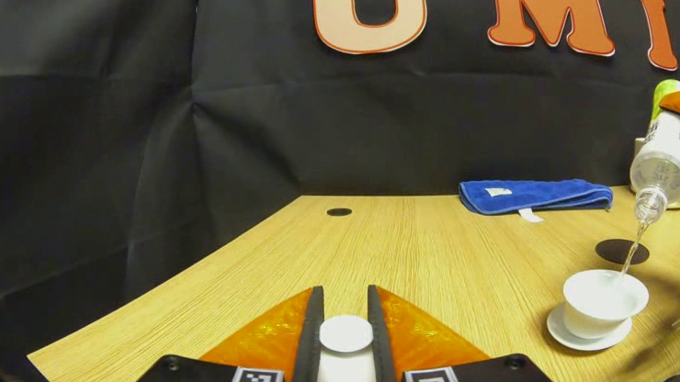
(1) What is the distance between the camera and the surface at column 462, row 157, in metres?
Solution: Depth: 0.66 m.
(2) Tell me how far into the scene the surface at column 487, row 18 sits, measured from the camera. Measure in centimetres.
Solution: Roughly 51 cm from the viewpoint.
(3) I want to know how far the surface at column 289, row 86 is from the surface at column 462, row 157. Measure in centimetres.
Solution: Straight line: 47 cm.
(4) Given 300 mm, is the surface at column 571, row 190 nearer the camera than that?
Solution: No
